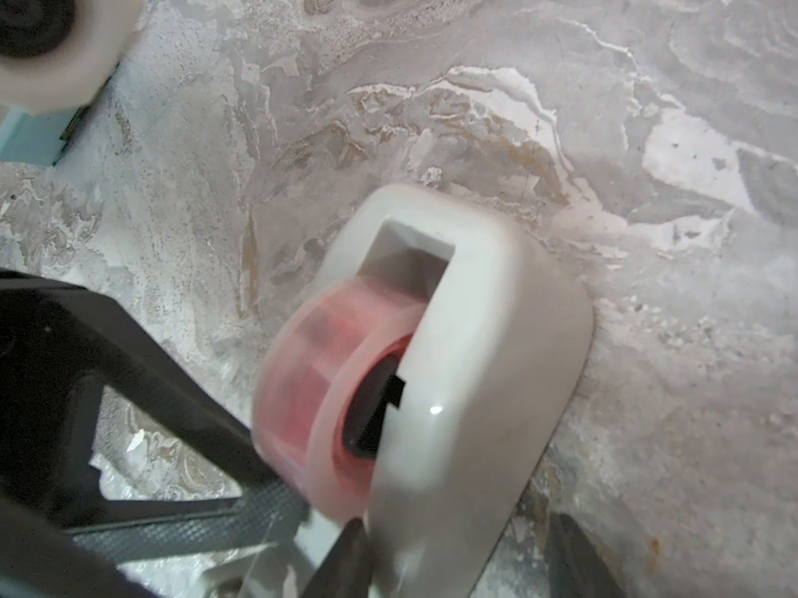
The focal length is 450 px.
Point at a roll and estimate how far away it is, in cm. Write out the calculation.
Location: (327, 379)
Endpoints: (260, 372), (383, 408)
Apparent size = √((383 - 260)² + (408 - 372)²) = 128 px
True size ≈ 2.6 cm
Depth = focal length · true size / apparent size = 450 · 2.6 / 128 = 9.1 cm
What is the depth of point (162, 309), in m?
0.238
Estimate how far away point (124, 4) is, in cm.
9.3
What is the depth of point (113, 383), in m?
0.109
